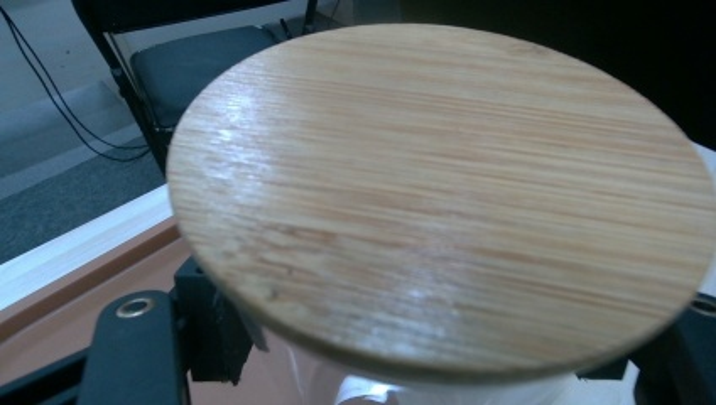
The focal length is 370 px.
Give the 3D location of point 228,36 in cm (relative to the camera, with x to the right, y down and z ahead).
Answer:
(-36.6, -47.2, 103.1)

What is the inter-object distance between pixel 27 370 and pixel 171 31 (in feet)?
3.595

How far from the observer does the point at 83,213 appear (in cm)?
114.8

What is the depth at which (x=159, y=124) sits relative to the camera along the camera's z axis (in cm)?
81.6

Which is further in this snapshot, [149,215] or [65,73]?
[65,73]

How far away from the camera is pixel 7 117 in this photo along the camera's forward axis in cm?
118.9

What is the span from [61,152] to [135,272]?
60.01 inches

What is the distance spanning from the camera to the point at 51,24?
42.35 inches

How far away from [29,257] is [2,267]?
0.017 m

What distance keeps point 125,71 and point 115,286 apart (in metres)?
0.813

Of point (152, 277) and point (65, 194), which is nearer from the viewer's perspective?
point (152, 277)

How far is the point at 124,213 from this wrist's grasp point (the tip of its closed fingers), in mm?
295

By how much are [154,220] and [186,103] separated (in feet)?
1.984

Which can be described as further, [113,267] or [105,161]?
[105,161]

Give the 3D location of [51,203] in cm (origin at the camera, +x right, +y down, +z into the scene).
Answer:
(-99.2, 0.2, 117.5)

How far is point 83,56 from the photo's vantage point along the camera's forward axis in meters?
1.171

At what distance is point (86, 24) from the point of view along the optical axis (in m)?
0.636

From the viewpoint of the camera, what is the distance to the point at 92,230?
11.99 inches

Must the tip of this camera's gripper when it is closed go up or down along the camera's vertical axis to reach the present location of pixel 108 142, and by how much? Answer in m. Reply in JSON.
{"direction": "up", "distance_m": 0.234}

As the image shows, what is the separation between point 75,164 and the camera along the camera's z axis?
4.245ft

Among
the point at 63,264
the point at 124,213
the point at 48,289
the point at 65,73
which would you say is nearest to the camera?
the point at 48,289

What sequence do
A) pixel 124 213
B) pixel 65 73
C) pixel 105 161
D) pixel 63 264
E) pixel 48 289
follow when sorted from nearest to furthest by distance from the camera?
1. pixel 48 289
2. pixel 63 264
3. pixel 124 213
4. pixel 65 73
5. pixel 105 161

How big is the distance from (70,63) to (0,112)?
0.241m

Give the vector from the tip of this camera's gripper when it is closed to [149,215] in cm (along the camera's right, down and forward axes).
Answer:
(-19.0, 0.3, 20.2)

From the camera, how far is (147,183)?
123.6cm

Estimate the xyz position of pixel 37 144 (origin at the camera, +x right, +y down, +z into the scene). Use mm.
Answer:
(-1123, -206, 1275)
